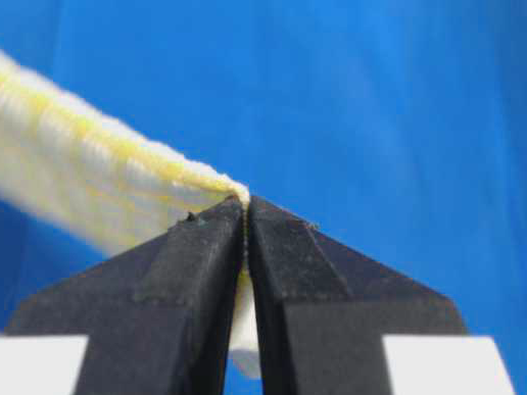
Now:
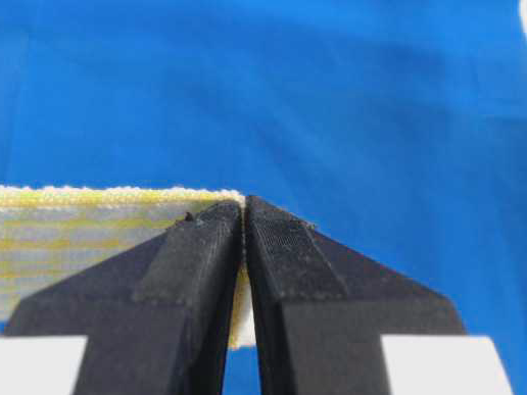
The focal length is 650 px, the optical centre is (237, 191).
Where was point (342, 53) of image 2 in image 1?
out of view
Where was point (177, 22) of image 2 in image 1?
out of view
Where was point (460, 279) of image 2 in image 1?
[463, 46]
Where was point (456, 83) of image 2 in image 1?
out of view
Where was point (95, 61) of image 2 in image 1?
out of view
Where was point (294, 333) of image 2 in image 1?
on the gripper
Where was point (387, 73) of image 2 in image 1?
out of view
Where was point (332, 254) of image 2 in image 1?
on the gripper
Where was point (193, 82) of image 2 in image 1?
out of view
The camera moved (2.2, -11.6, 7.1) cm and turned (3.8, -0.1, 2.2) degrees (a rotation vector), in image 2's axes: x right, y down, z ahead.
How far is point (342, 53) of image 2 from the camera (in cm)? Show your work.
In image 1: out of view, so can't triangulate
Depth ≈ 39.5 cm
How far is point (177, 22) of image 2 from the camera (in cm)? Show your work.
In image 1: out of view, so can't triangulate
Depth ≈ 37.6 cm
